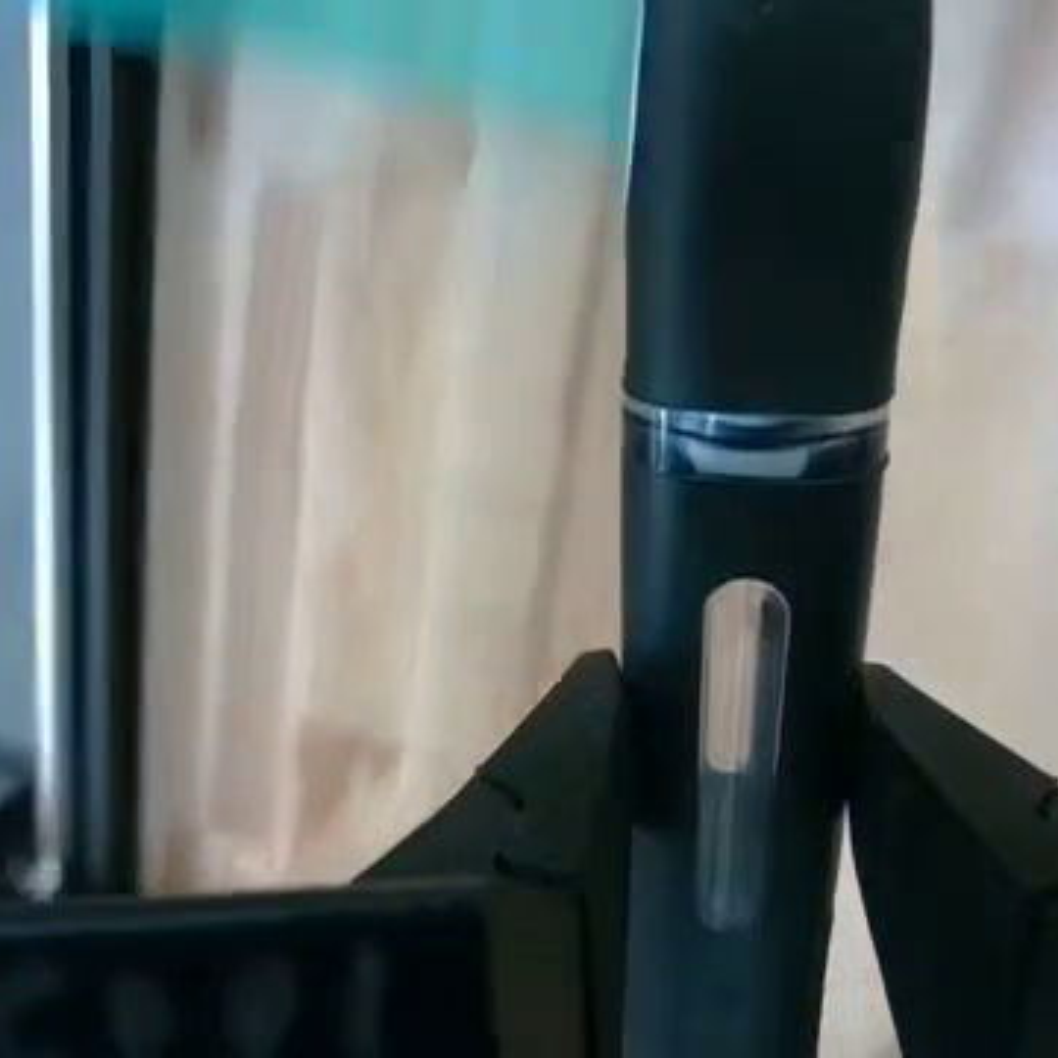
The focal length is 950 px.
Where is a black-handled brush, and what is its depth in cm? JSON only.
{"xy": [750, 589], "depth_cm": 8.4}
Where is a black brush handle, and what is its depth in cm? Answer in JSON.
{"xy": [750, 530], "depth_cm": 8.3}
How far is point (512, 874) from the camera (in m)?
0.06
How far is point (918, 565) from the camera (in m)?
0.30
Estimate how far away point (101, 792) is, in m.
0.35
